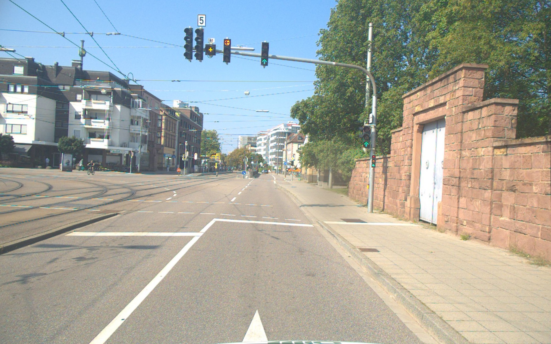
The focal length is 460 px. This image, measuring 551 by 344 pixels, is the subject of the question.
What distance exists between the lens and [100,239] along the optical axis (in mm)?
9550

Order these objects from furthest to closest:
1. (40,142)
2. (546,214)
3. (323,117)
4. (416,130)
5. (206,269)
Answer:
(40,142)
(323,117)
(416,130)
(546,214)
(206,269)

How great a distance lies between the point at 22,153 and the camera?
208 feet

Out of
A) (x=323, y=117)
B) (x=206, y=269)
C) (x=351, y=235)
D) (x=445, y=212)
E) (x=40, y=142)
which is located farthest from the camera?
(x=40, y=142)

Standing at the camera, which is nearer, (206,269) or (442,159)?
(206,269)

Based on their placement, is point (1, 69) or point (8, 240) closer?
point (8, 240)

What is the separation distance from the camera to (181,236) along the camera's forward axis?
10.0 m

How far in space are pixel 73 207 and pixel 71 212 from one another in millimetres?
1600

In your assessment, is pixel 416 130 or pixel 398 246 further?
pixel 416 130

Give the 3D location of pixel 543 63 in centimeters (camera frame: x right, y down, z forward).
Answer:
(1025, -393, 1800)

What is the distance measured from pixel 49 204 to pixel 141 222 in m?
5.98

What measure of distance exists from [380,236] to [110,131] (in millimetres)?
68470

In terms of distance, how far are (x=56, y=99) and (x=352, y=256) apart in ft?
243

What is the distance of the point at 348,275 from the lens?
6.91 metres

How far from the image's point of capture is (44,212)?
543 inches

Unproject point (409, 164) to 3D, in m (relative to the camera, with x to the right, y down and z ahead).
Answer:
(4.13, -0.13, 14.79)

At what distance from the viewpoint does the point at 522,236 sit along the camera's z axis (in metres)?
8.36

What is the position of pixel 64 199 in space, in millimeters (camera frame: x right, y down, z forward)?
(-8731, 1155, 18792)

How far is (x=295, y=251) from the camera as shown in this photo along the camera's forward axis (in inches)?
342

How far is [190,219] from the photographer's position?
43.3 feet

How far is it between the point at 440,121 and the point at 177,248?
27.4 feet

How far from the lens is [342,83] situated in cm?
2711

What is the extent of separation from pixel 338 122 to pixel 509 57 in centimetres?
1490
